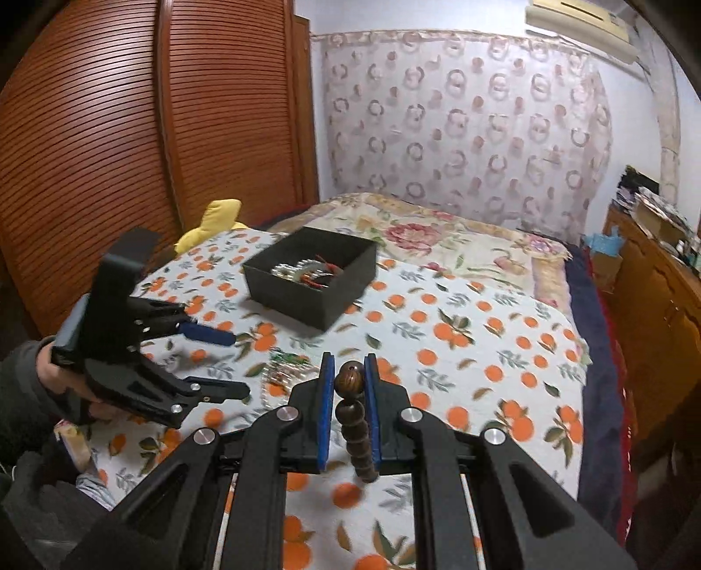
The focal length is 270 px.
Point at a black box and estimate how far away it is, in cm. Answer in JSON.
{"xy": [315, 307], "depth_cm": 28.5}
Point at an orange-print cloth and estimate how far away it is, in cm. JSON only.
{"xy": [478, 355], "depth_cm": 26.1}
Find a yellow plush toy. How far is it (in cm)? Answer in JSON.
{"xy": [220, 216], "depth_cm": 68.5}
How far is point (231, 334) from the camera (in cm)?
25.9
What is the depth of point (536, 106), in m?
1.186
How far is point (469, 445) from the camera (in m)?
0.068
